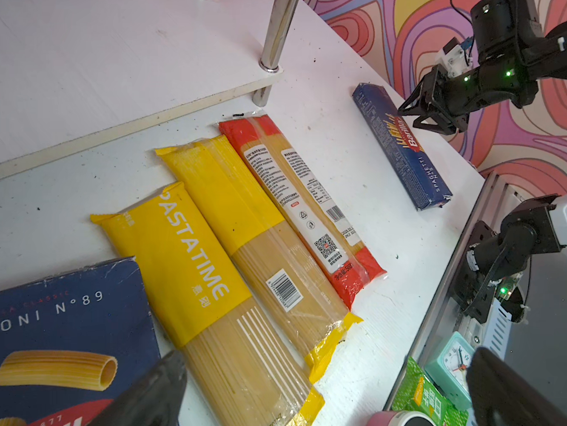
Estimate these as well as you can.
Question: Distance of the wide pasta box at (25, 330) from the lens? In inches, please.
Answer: 8.4 in.

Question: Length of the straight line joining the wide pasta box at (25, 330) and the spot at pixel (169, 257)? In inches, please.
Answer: 4.2 in.

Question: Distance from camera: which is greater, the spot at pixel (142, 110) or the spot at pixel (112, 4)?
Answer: The spot at pixel (112, 4).

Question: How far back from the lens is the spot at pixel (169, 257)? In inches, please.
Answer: 11.8 in.

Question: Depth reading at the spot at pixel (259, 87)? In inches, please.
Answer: 16.7 in.

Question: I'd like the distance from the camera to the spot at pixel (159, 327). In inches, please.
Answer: 11.3 in.

